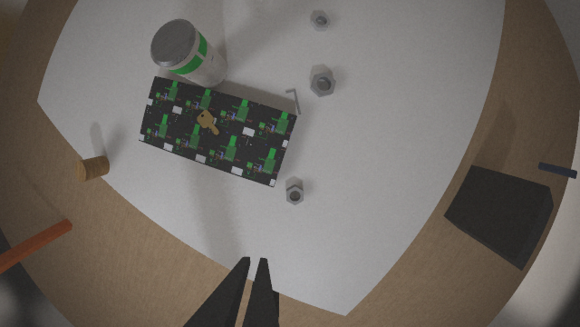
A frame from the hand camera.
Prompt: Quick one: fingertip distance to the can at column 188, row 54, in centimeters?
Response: roughly 18.3 centimeters

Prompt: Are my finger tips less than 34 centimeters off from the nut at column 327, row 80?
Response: yes

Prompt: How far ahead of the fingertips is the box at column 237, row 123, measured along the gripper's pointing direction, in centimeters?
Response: roughly 19.6 centimeters

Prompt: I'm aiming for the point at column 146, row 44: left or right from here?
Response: left

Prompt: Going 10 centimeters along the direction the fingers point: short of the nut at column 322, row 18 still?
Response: yes

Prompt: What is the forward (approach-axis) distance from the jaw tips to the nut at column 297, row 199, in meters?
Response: roughly 0.216 meters

